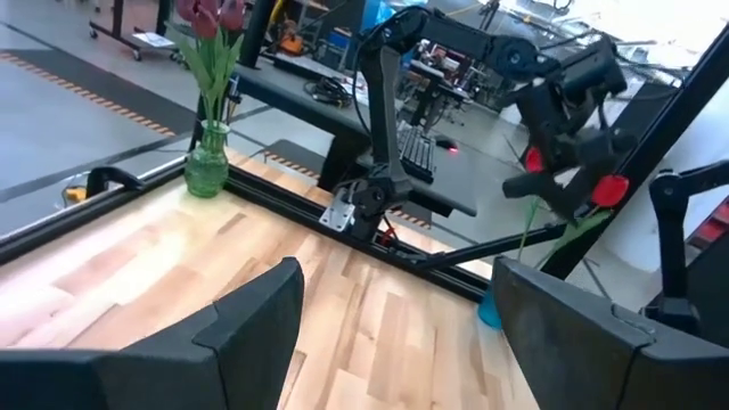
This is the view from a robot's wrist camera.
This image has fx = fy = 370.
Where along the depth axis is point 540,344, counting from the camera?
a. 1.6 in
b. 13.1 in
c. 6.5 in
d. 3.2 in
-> d. 3.2 in
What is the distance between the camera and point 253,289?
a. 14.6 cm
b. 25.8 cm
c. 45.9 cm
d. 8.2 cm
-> d. 8.2 cm
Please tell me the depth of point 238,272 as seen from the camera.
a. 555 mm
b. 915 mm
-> a. 555 mm
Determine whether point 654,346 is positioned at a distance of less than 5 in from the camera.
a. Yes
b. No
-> a. Yes
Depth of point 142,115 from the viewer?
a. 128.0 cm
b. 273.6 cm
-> b. 273.6 cm
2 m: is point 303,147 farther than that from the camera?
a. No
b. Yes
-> b. Yes
